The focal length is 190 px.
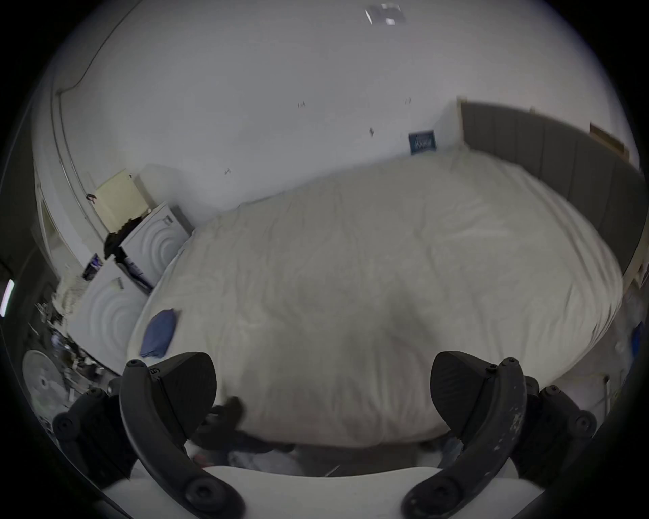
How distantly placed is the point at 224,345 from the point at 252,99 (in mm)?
1231

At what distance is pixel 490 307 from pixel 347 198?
1.994 feet

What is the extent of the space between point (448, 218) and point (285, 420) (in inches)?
23.87

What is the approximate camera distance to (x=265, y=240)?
2.265 feet

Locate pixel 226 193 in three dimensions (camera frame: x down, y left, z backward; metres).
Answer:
(-0.489, 0.722, -1.237)

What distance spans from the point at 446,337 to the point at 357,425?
0.678 ft

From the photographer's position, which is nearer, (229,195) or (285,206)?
(285,206)

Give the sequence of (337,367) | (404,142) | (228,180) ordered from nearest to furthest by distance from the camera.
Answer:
(337,367)
(404,142)
(228,180)

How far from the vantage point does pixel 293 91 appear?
0.793 m

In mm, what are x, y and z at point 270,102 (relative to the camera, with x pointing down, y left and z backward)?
(-907, 310, -833)

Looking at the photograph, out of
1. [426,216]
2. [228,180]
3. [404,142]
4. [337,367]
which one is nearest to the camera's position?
[337,367]

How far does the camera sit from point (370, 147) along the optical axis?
39.76 inches

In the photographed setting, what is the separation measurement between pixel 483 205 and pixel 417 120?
0.792 metres

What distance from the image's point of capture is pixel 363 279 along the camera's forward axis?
0.418 metres

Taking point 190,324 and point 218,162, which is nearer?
point 190,324

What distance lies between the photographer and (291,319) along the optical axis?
404 millimetres

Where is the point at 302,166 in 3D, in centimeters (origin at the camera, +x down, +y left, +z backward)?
(-58.9, 14.2, -110.6)

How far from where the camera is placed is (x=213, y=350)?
1.320 feet

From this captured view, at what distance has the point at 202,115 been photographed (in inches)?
32.88

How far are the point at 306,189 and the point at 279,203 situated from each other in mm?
164

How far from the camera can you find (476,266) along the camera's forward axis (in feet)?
1.082

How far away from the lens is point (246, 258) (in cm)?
64.3

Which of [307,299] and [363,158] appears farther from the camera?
[363,158]
